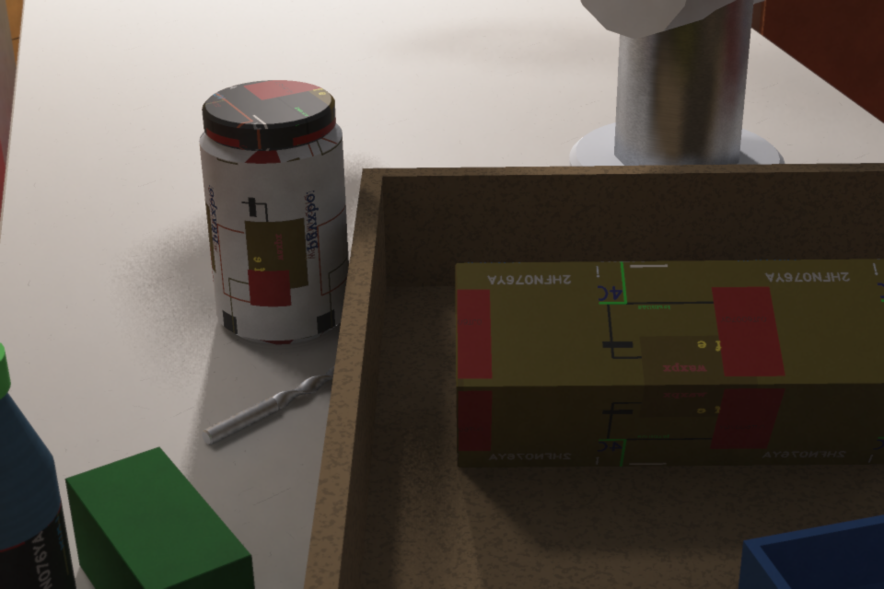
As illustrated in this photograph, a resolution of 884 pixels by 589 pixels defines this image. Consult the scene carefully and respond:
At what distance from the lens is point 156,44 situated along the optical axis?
128.0cm

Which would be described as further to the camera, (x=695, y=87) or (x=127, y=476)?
(x=695, y=87)

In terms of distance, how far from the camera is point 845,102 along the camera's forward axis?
1.127 m

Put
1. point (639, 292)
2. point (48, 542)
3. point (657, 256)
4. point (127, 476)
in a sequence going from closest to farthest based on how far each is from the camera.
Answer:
1. point (48, 542)
2. point (127, 476)
3. point (639, 292)
4. point (657, 256)

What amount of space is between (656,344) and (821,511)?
10.9 centimetres

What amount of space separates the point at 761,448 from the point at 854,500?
0.157 feet

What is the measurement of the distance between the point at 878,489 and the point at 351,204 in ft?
1.405

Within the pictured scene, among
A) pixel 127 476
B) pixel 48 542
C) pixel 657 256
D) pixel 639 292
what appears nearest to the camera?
pixel 48 542

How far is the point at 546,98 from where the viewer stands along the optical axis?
1146mm

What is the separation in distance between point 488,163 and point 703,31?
0.214 m

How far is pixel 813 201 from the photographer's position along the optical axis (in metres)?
0.828

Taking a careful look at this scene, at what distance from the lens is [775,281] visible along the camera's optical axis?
2.195 ft

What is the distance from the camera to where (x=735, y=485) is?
67.4cm

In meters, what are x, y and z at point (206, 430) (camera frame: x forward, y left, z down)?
(0.712, 0.117, 0.068)

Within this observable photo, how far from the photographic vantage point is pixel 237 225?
2.512 ft

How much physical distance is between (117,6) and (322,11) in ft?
0.665

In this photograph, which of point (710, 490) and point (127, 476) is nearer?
point (127, 476)

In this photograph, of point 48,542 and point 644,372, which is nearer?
point 48,542

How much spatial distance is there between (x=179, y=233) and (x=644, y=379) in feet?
1.324

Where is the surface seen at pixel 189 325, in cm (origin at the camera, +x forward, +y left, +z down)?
(82.4, 14.6, 1.8)

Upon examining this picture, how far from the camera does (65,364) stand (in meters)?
0.787

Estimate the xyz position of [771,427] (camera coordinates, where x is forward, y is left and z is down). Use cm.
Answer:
(66.1, -15.3, 6.2)

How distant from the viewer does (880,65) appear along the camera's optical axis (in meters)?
1.988
